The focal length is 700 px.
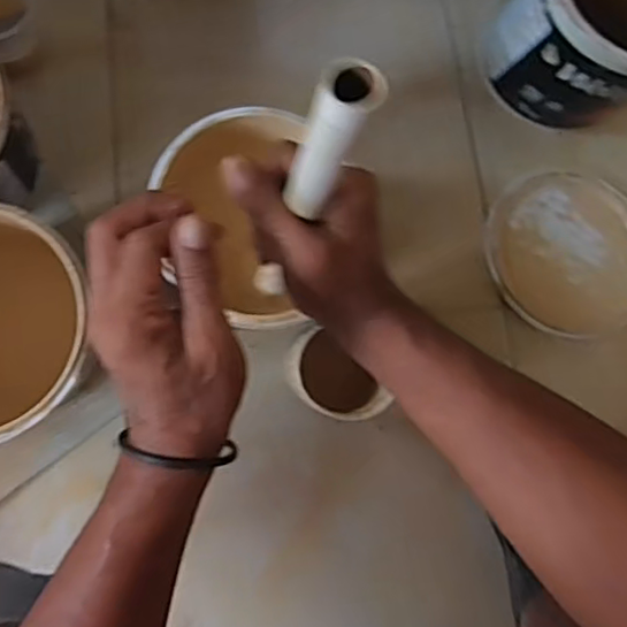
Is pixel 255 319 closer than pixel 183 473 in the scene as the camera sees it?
No

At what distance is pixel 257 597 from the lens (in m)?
0.74

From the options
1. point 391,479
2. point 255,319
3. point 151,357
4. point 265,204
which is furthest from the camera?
point 391,479

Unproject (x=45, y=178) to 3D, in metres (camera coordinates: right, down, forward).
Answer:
(-0.288, -0.144, 0.701)

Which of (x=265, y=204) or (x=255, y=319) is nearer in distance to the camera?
(x=265, y=204)

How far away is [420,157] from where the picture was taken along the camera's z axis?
31.18 inches

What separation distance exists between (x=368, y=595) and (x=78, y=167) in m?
0.52

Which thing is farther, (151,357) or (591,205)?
(591,205)

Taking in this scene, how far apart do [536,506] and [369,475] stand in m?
0.37

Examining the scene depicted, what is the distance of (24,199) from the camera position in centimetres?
68.7

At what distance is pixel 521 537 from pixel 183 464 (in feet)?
0.60

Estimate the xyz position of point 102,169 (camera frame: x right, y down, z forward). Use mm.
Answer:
(-232, -158, 725)

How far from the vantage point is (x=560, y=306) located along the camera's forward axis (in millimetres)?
793

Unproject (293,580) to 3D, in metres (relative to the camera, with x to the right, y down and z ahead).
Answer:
(-0.029, 0.251, 0.756)

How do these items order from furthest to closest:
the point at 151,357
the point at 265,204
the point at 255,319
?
1. the point at 255,319
2. the point at 265,204
3. the point at 151,357

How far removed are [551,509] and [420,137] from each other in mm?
480

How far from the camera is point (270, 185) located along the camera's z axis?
386mm

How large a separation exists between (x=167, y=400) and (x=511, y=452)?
0.619 feet

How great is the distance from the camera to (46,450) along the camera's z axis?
683 mm

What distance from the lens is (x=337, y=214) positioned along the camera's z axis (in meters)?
0.40

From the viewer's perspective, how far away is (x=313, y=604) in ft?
2.49

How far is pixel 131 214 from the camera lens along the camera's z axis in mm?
368

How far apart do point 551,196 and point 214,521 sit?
0.50 metres
